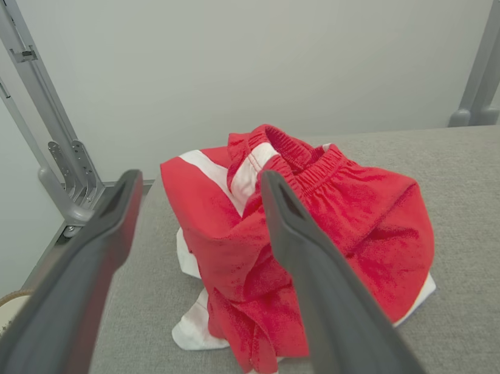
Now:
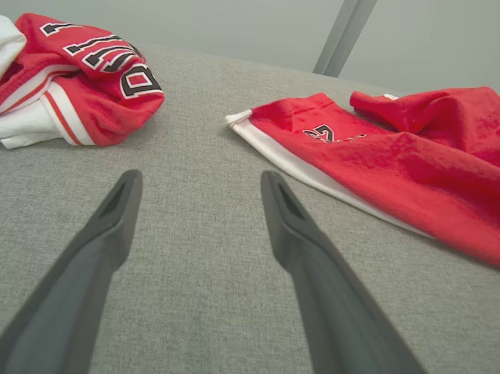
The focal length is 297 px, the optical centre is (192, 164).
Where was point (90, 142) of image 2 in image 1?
hidden
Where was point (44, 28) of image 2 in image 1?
hidden
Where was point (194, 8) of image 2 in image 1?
[314, 74]
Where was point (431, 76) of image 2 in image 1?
out of view
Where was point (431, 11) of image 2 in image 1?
out of view
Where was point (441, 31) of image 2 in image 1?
out of view
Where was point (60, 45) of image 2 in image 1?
hidden
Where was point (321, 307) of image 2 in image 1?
on the gripper
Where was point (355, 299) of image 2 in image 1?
on the gripper
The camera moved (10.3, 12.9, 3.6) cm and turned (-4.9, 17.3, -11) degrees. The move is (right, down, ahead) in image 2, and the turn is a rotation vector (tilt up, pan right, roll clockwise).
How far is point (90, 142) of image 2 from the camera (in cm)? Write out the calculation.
Match in image 1: hidden, so can't triangulate
Depth by eye ≈ 22.1 cm
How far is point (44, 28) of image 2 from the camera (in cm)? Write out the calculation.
Match in image 1: hidden, so can't triangulate
Depth by eye ≈ 23.6 cm
